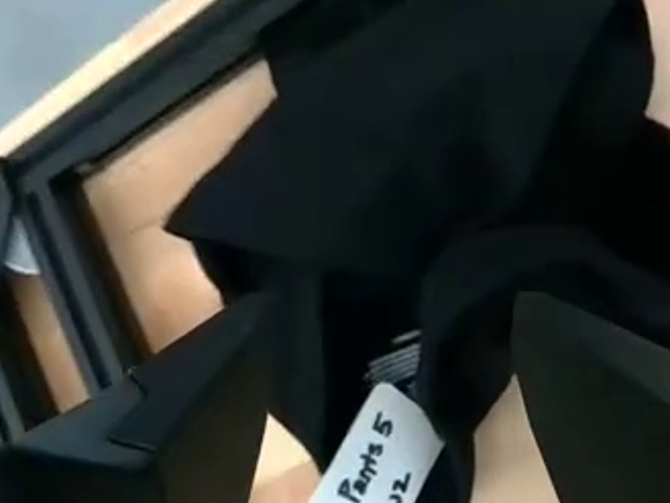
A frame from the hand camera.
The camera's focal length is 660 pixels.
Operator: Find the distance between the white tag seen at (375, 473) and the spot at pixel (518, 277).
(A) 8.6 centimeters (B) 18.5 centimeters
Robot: (A) 8.6 centimeters
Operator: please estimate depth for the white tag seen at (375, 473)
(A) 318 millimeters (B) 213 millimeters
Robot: (B) 213 millimeters
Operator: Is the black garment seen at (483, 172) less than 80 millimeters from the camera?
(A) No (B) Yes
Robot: (A) No
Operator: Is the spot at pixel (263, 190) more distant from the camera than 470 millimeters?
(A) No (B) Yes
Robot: (A) No
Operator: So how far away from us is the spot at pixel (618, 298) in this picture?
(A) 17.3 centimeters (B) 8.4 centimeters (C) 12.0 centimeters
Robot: (A) 17.3 centimeters
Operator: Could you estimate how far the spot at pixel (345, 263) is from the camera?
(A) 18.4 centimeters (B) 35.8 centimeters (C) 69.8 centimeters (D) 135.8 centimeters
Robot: (A) 18.4 centimeters
